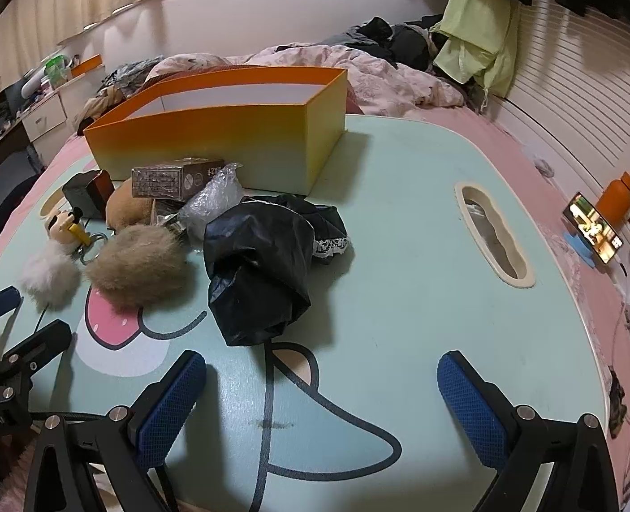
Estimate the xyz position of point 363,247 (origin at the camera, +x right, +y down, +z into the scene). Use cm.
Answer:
(2.7, -0.5, 15.4)

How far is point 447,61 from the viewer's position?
747mm

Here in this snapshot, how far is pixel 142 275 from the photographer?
0.384ft

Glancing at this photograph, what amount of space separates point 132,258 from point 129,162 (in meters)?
0.140

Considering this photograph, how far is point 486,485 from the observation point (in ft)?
0.224

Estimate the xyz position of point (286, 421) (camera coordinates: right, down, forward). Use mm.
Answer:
(-12, 66, 95)

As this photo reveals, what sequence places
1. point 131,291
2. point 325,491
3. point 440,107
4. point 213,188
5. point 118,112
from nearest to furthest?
point 325,491
point 131,291
point 213,188
point 118,112
point 440,107

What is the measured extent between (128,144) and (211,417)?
0.218 m

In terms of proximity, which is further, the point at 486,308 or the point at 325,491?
the point at 486,308

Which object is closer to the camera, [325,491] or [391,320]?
[325,491]

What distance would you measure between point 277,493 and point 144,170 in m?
0.172

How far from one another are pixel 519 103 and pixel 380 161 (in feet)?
2.769

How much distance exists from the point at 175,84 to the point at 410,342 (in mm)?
345

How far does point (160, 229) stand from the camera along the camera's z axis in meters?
0.131

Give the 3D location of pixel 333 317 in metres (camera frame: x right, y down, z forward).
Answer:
(0.008, 0.029, 0.126)

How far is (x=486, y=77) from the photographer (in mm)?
651

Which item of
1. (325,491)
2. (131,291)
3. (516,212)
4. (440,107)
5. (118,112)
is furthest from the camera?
(440,107)

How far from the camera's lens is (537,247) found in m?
0.156

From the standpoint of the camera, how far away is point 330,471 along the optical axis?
8.1 cm

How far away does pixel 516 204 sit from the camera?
18.9cm

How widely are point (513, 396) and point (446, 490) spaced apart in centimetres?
5.6

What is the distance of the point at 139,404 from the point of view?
0.064 m

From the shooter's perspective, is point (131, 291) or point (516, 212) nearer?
point (131, 291)
